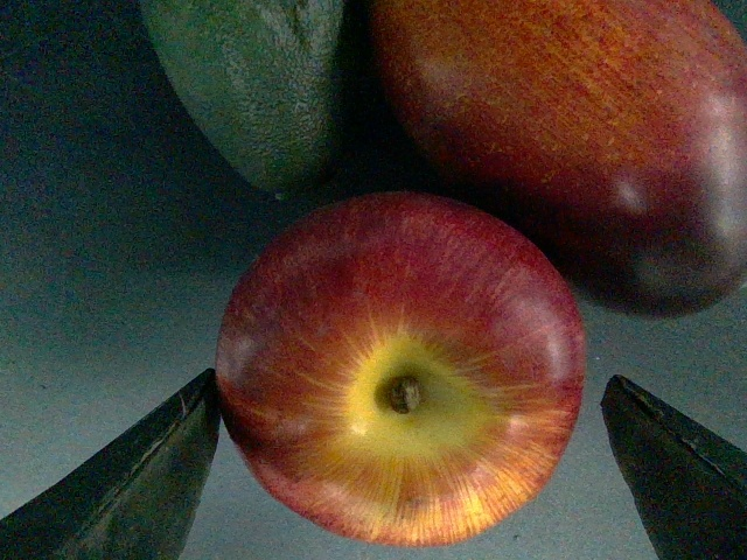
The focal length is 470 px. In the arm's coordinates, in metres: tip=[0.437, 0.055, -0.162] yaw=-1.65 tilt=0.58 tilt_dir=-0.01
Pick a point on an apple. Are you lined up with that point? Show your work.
Apple: pixel (403, 368)
Going straight down, the gripper lands at: (410, 389)
Error right in the picture ≈ -0.003 m
Error up in the picture ≈ 0.007 m
Picture right, in the arm's axes = (cos(yaw), sin(yaw)) = (cos(-1.65), sin(-1.65)) = (-0.079, -0.997)
Picture up, in the arm's axes = (-sin(yaw), cos(yaw)) = (0.997, -0.079)
Move = error right · picture right + error up · picture up = -0.003 · (-0.079, -0.997) + 0.007 · (0.997, -0.079) = (0.007, 0.002) m
New position = tip + move = (0.437, 0.055) + (0.007, 0.002) = (0.444, 0.057) m
Length of the move = √(0.007² + 0.002²) = 0.007 m
Lined up (within 0.02 m)? 0.007 < 0.02, so yes
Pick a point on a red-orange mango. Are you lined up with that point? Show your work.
Red-orange mango: pixel (560, 130)
Going straight down, the gripper lands at: (410, 389)
Error right in the picture ≈ 0.027 m
Error up in the picture ≈ 0.052 m
Picture right, in the arm's axes = (cos(yaw), sin(yaw)) = (cos(-1.65), sin(-1.65)) = (-0.079, -0.997)
Picture up, in the arm's axes = (-sin(yaw), cos(yaw)) = (0.997, -0.079)
Move = error right · picture right + error up · picture up = 0.027 · (-0.079, -0.997) + 0.052 · (0.997, -0.079) = (0.050, -0.031) m
New position = tip + move = (0.437, 0.055) + (0.050, -0.031) = (0.487, 0.024) m
Length of the move = √(0.050² + (-0.031)²) = 0.059 m
Lined up (within 0.02 m)? 0.059 ≥ 0.02, so no
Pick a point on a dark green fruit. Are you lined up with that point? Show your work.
Dark green fruit: pixel (251, 82)
Going straight down, the gripper lands at: (410, 389)
Error right in the picture ≈ -0.035 m
Error up in the picture ≈ 0.064 m
Picture right, in the arm's axes = (cos(yaw), sin(yaw)) = (cos(-1.65), sin(-1.65)) = (-0.079, -0.997)
Picture up, in the arm's axes = (-sin(yaw), cos(yaw)) = (0.997, -0.079)
Move = error right · picture right + error up · picture up = -0.035 · (-0.079, -0.997) + 0.064 · (0.997, -0.079) = (0.067, 0.030) m
New position = tip + move = (0.437, 0.055) + (0.067, 0.030) = (0.504, 0.085) m
Length of the move = √(0.067² + 0.030²) = 0.073 m
Lined up (within 0.02 m)? 0.073 ≥ 0.02, so no
